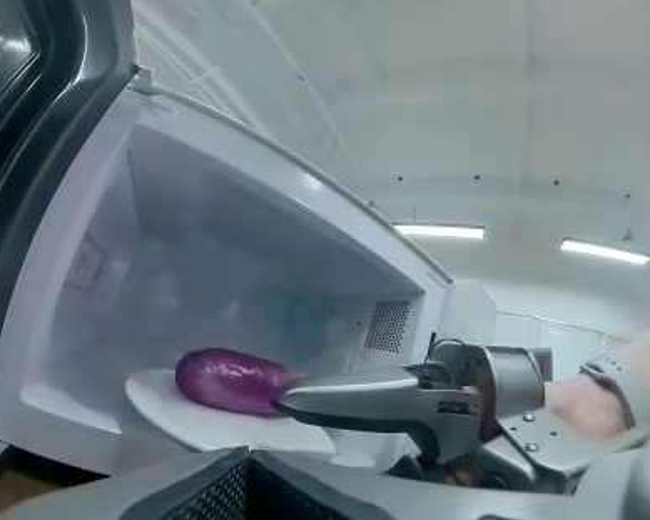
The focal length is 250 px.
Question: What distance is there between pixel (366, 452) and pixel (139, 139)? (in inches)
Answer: 12.4 in

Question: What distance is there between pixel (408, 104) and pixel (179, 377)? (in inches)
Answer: 134.9 in

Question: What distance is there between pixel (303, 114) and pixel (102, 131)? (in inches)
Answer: 120.4 in

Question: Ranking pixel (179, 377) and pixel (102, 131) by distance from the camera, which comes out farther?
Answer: pixel (179, 377)

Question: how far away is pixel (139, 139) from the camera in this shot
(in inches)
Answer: 5.1 in

